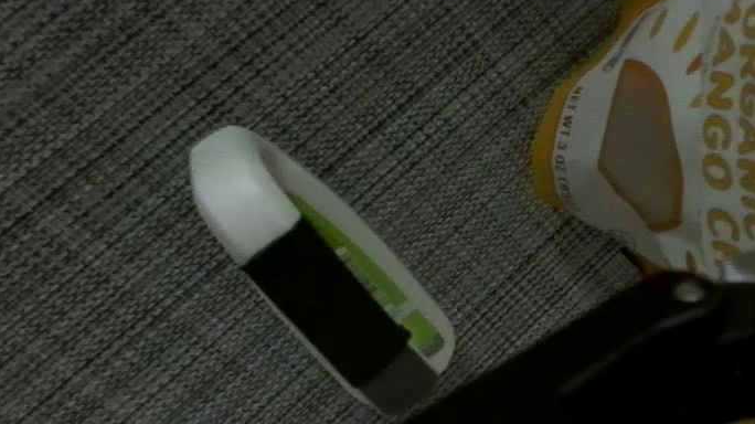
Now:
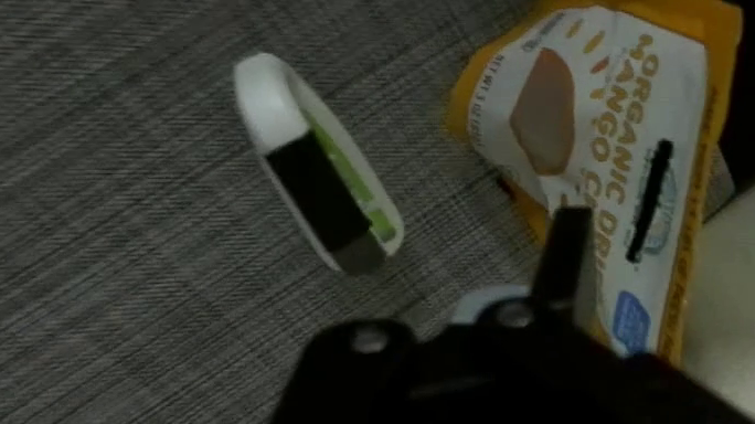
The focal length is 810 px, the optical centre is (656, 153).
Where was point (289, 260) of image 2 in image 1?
[309, 401]
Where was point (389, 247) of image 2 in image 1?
[437, 362]
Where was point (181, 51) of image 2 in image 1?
[118, 145]
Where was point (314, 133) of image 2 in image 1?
[309, 222]
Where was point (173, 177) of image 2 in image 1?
[135, 318]
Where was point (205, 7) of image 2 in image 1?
[142, 79]
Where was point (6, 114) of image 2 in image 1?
out of view
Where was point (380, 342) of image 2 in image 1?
on the gripper
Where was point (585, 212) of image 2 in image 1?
on the gripper
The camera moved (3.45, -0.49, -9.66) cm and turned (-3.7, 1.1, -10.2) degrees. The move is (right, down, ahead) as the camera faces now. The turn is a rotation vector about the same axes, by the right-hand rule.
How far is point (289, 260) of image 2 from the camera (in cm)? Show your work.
In image 1: (309, 401)
Lens distortion: small
Corrected for the turn = (309, 401) rotated by (3.7, -1.1, 10.2) degrees = (262, 281)
Disparity in x = 262 - 289 = -27 px
Pixels from centre = 262 - 656 = -394 px
Depth = (focal length × move right - pixels from centre × move ahead) / disparity = (810 × 3.45 - (-394) × (-9.66)) / (-27) = (2794.5 - 3806.04) / (-27) = -1011.54 / (-27) = 37.5 cm
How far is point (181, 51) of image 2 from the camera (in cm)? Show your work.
In image 1: (118, 145)
Lens distortion: small
Corrected for the turn = (118, 145) rotated by (3.7, -1.1, 10.2) degrees = (107, -6)
Disparity in x = 107 - 181 = -74 px
Pixels from centre = 107 - 656 = -549 px
Depth = (focal length × move right - pixels from centre × move ahead) / disparity = (810 × 3.45 - (-549) × (-9.66)) / (-74) = (2794.5 - 5303.34) / (-74) = -2508.84 / (-74) = 33.9 cm
